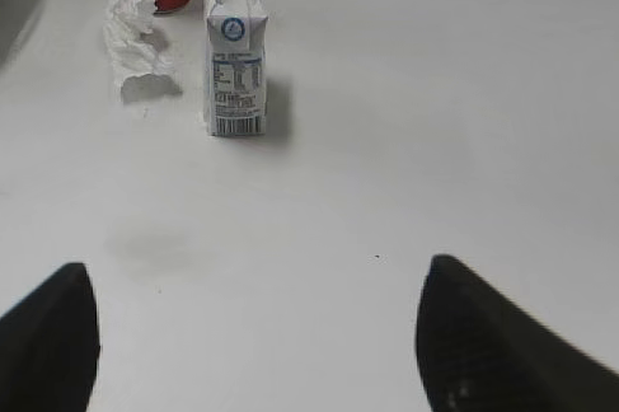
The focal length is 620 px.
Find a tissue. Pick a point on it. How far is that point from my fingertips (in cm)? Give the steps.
Where the fingertips would meet: at (262, 311), depth ≈ 12.1 cm
Tissue: at (129, 15), depth ≈ 47.2 cm
Forward = object depth − fingertip depth = 47.2 − 12.1 = 35.1 cm
Right of the fingertips ≈ -10.4 cm
Down from the fingertips ≈ -14.9 cm
Straight-line distance = √(forward² + right² + down²) = √(35.1² + (-10.4)² + (-14.9)²) = 39.5 cm
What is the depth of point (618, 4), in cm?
55.1
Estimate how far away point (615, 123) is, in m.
0.464
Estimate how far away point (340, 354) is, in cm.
35.0
